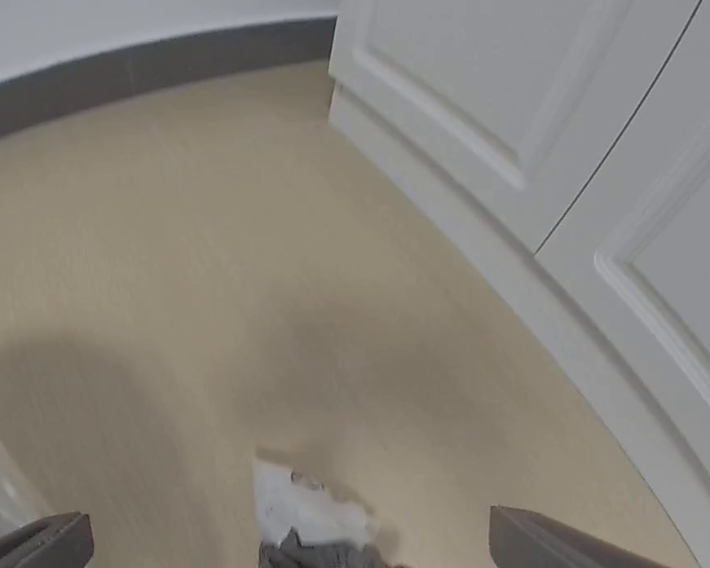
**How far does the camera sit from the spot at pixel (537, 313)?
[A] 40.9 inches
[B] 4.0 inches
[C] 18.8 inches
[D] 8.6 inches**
[C] 18.8 inches

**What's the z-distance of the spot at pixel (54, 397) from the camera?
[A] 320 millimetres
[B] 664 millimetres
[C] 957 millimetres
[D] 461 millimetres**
[A] 320 millimetres

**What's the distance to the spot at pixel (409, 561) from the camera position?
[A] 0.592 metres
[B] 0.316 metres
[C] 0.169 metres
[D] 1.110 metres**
[B] 0.316 metres

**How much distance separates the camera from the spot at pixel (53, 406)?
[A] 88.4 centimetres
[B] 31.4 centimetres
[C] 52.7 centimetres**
[B] 31.4 centimetres

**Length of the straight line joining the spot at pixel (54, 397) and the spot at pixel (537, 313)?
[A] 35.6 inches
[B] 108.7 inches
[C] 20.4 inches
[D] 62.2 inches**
[C] 20.4 inches

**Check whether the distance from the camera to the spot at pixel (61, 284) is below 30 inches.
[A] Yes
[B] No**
[A] Yes

